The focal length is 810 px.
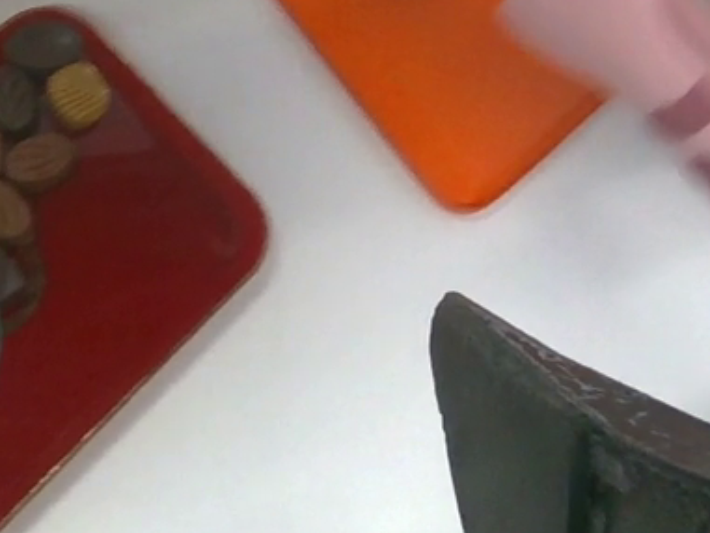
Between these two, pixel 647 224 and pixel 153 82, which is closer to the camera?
pixel 153 82

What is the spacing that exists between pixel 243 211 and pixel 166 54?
9.3 centimetres

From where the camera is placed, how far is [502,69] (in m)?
0.485

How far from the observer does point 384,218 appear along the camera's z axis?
439 millimetres

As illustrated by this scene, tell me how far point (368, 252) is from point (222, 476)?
136 mm

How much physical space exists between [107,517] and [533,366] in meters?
0.302

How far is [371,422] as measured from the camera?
417mm

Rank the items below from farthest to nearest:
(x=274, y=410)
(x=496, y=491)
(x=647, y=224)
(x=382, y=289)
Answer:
(x=647, y=224) → (x=382, y=289) → (x=274, y=410) → (x=496, y=491)

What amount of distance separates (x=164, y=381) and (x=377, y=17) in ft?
0.773

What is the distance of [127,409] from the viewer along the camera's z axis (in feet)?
1.211

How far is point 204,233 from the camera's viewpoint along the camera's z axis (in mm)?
395

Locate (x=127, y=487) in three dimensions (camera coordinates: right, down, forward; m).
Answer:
(-0.104, 0.101, 0.364)

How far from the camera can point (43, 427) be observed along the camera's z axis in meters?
0.351

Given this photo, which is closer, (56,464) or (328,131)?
(56,464)

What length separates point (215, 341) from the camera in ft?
1.283

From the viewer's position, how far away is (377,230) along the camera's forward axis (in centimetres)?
43.6

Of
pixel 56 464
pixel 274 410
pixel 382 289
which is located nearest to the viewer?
pixel 56 464

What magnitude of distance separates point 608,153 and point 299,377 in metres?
0.241

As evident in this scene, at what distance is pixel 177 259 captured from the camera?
388mm

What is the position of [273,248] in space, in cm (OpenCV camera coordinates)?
(-4.3, -0.9, 41.1)

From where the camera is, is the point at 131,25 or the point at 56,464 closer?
the point at 56,464

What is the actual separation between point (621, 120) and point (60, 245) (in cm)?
34.5

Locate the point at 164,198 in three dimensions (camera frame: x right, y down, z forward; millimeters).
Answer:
(-95, -34, 390)
